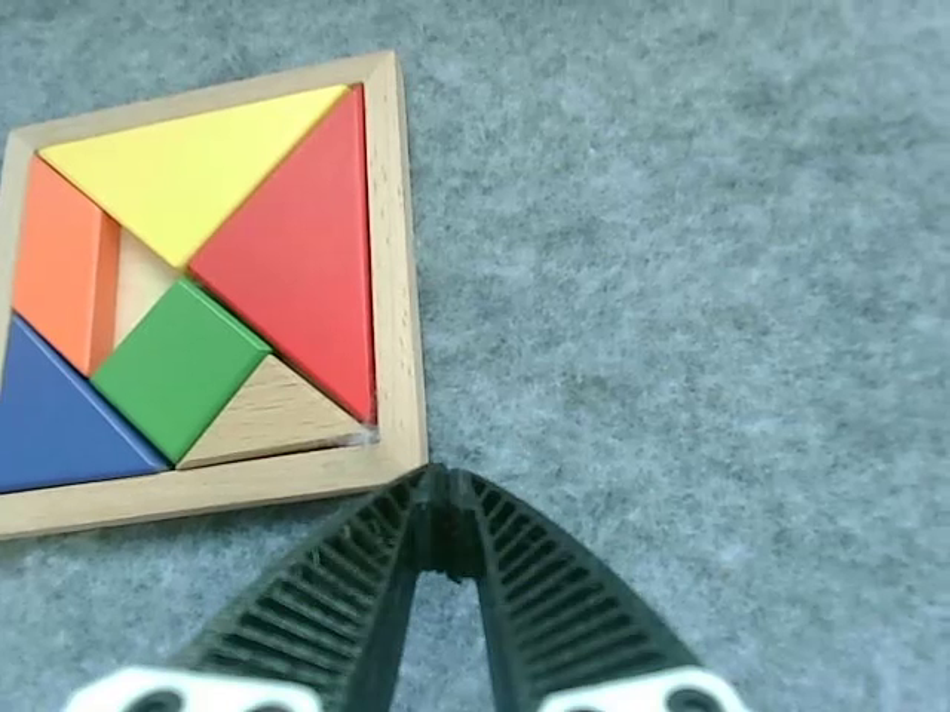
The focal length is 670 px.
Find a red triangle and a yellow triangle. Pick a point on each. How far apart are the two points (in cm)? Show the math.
Red triangle: pixel (285, 263), depth: about 16.4 cm
Yellow triangle: pixel (169, 178), depth: about 17.8 cm
Gap across the image: about 4.3 cm
Depth gap = 17.8 - 16.4 = 1.4 cm
Distance = sqrt(gap across the image^2 + depth gap^2) = sqrt(4.3^2 + 1.4^2) = 4.5 cm
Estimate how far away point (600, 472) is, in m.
0.143
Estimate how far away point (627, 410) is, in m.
0.147
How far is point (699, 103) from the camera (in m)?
0.167
